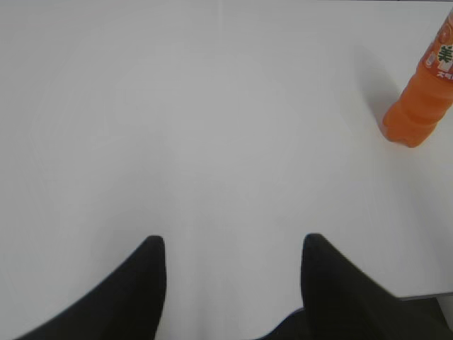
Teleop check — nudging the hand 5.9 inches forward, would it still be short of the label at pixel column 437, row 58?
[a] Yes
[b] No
[a] Yes
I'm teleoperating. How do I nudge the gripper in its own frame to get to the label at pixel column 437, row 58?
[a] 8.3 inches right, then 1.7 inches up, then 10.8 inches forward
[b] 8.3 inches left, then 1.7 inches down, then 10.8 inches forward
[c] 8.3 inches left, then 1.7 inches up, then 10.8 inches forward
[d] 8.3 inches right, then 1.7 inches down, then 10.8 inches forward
[a] 8.3 inches right, then 1.7 inches up, then 10.8 inches forward
